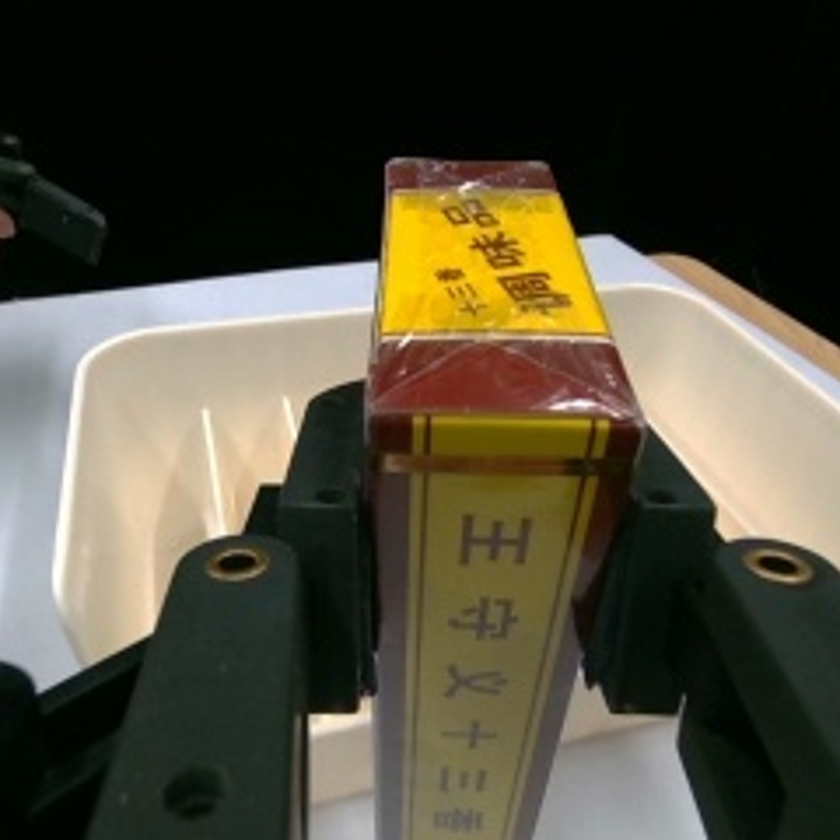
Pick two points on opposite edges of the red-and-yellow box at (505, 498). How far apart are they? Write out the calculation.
Physical span: about 2.3 cm
Edge pixels: (372, 498), (624, 498)
Span in pixels = 624 - 372 = 252 px
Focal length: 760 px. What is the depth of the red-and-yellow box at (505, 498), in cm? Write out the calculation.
Distance from the camera = focal length * physical span / span in pixels = 760 * 2.3 / 252 = 6.9 cm
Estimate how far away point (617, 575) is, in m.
0.076
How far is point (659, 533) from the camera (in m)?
0.072
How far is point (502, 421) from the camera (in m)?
0.064
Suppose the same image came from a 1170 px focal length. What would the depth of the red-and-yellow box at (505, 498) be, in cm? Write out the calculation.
Distance from the camera = focal length * physical span / span in pixels = 1170 * 2.3 / 252 = 10.7 cm
